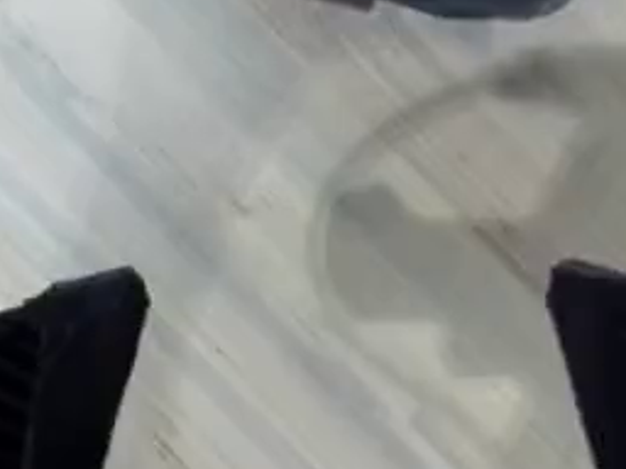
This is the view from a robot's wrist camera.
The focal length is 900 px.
- From the camera, how far is the spot at pixel 519,360 (mm)? Answer in a sentence.
- The scene depth at the spot at pixel 519,360 is 433mm.
- I'd like to know the distance between the spot at pixel 407,418 and the spot at pixel 534,199. Report lengths in mm. Answer in a sentence.
- The estimated distance from the spot at pixel 534,199 to the spot at pixel 407,418 is 128mm.
- Is the spot at pixel 128,433 less than 200mm from the camera? (yes/no)
- No
